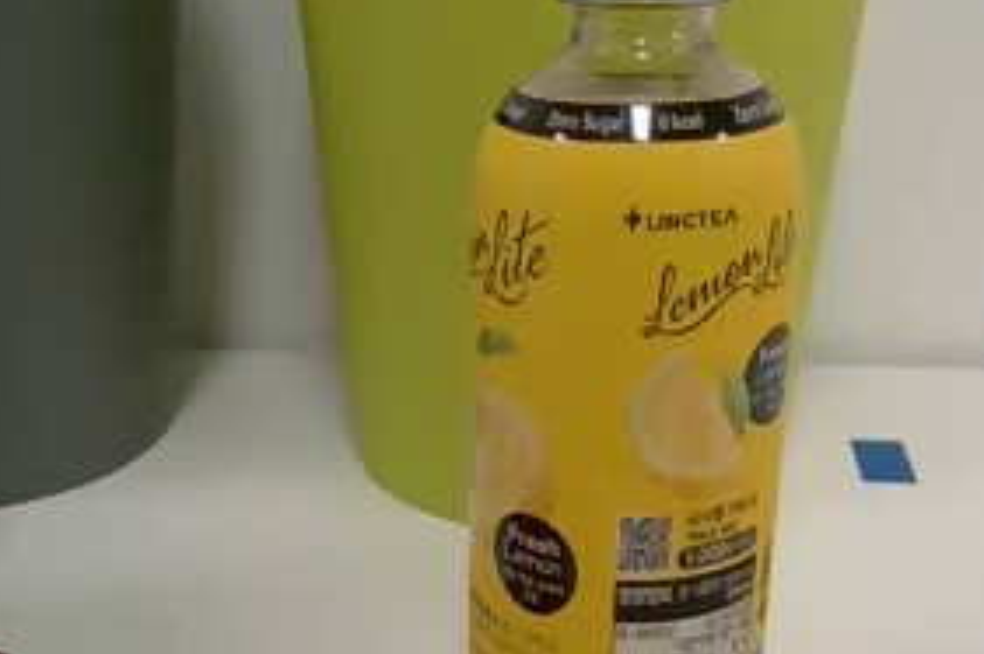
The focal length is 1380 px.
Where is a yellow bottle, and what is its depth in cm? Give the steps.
Position in the image: (635, 243)
Opposite edges: (477, 384), (786, 384)
Apparent size = 786 - 477 = 309 px
Actual size: about 5.9 cm
Distance from the camera = focal length * actual size / apparent size = 1380 * 5.9 / 309 = 26.3 cm
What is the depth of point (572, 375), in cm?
25.2
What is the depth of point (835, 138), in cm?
44.9
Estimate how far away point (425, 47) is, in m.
0.40
